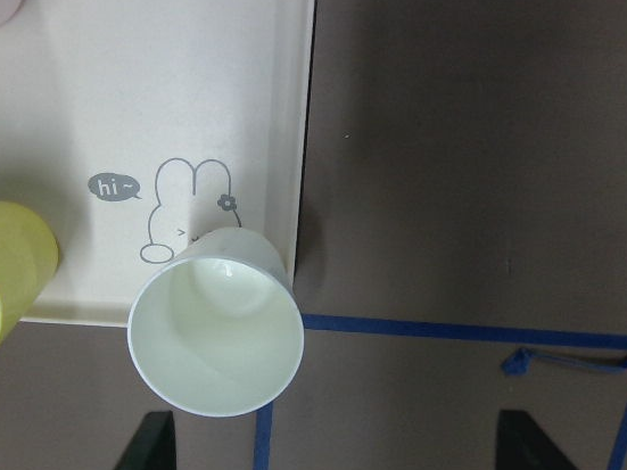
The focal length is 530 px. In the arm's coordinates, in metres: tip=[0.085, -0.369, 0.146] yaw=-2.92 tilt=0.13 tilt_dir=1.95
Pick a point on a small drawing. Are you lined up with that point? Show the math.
Small drawing: at (197, 201)
Where the gripper would land: (316, 266)
Gap right in the picture: about -0.067 m
Gap up in the picture: about 0.041 m
Picture right, in the arm's axes = (cos(yaw), sin(yaw)) = (cos(-2.92), sin(-2.92)) = (-0.976, -0.220)
Picture up, in the arm's axes = (-sin(yaw), cos(yaw)) = (0.220, -0.976)
Move = gap right * picture right + gap up * picture up = -0.067 * (-0.976, -0.220) + 0.041 * (0.220, -0.976) = (0.074, -0.025) m
New position = tip + move = (0.085, -0.369) + (0.074, -0.025) = (0.159, -0.394) m
Length of the move = sqrt(0.074^2 + (-0.025)^2) = 0.078 m
Lined up (within 0.02 m)? 0.078 >= 0.02, so no
